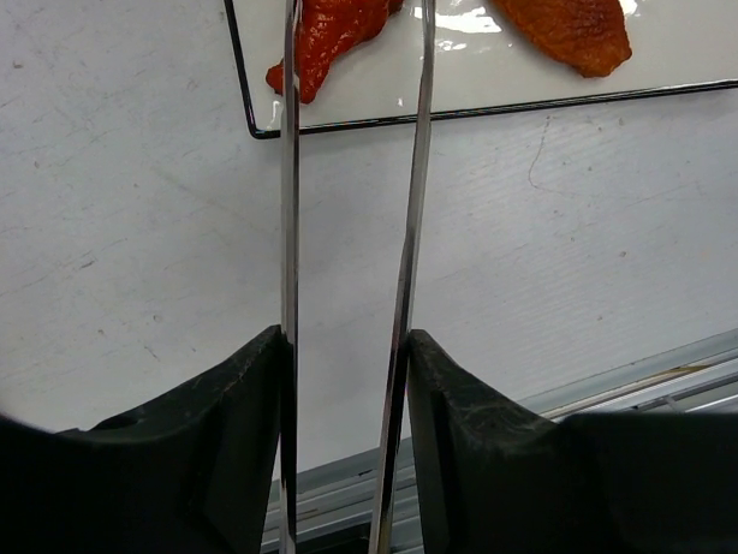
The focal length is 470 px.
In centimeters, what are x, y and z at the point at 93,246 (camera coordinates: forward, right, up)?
(24.0, -14.2, 1.6)

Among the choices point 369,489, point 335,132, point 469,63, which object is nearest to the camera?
point 469,63

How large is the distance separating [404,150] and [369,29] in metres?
0.056

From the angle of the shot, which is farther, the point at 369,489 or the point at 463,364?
the point at 369,489

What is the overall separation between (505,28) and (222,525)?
0.646 feet

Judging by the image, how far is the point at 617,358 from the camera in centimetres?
26.7

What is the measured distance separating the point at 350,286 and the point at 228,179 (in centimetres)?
8.1

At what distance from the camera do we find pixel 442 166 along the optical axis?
0.735 ft

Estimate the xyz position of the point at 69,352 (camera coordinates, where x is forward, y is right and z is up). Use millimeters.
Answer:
(267, -173, -44)

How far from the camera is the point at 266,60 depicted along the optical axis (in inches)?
7.38

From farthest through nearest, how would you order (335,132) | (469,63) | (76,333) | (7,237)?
(76,333) > (7,237) > (335,132) > (469,63)

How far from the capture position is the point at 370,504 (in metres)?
0.319

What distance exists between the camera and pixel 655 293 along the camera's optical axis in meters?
0.251

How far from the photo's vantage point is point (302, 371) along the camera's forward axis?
0.271 meters

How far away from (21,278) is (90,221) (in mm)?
55

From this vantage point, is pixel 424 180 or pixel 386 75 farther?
pixel 424 180

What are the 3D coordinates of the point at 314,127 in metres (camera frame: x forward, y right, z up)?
(0.197, -0.023, 0.062)

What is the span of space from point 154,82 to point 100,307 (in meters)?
0.124

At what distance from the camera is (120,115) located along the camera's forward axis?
215 millimetres

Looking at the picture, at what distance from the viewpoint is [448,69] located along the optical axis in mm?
195

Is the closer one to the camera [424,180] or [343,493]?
[424,180]

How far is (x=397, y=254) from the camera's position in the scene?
0.793ft

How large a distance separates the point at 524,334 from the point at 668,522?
241mm
